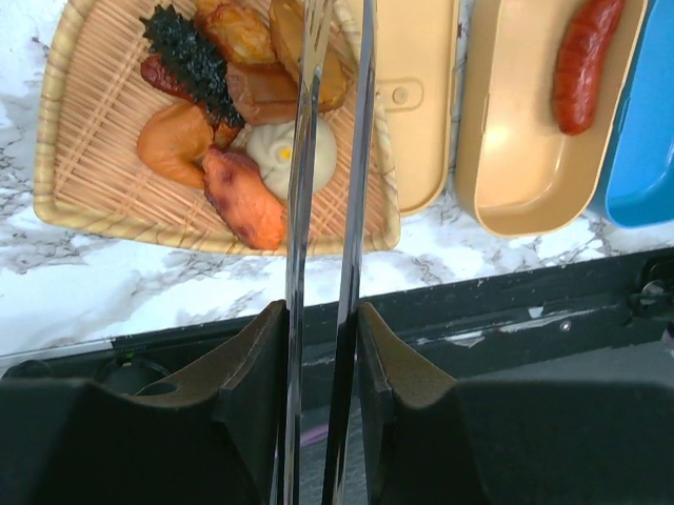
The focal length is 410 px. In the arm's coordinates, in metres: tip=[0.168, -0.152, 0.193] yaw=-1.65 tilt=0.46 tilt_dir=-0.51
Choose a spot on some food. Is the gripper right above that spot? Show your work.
Food: pixel (591, 31)
Where the gripper would land: (321, 309)
Error right in the image: about 0.211 m
Error up in the image: about 0.099 m
Image right, in the arm's axes = (cos(yaw), sin(yaw)) = (cos(-1.65), sin(-1.65)) = (-0.079, -0.997)
Image up, in the arm's axes = (-sin(yaw), cos(yaw)) = (0.997, -0.079)
Move = error right * image right + error up * image up = 0.211 * (-0.079, -0.997) + 0.099 * (0.997, -0.079) = (0.082, -0.218) m
New position = tip + move = (0.168, -0.152) + (0.082, -0.218) = (0.250, -0.370) m
Distance to move = sqrt(0.082^2 + (-0.218)^2) = 0.233 m
Lined up (within 0.02 m)? 0.233 >= 0.02, so no
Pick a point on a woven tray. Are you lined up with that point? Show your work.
Woven tray: pixel (95, 188)
Where the gripper would land: (321, 309)
Error right in the image: about -0.120 m
Error up in the image: about 0.008 m
Image right, in the arm's axes = (cos(yaw), sin(yaw)) = (cos(-1.65), sin(-1.65)) = (-0.079, -0.997)
Image up, in the arm's axes = (-sin(yaw), cos(yaw)) = (0.997, -0.079)
Move = error right * image right + error up * image up = -0.120 * (-0.079, -0.997) + 0.008 * (0.997, -0.079) = (0.017, 0.119) m
New position = tip + move = (0.168, -0.152) + (0.017, 0.119) = (0.185, -0.033) m
Distance to move = sqrt(0.017^2 + 0.119^2) = 0.120 m
Lined up (within 0.02 m)? 0.120 >= 0.02, so no
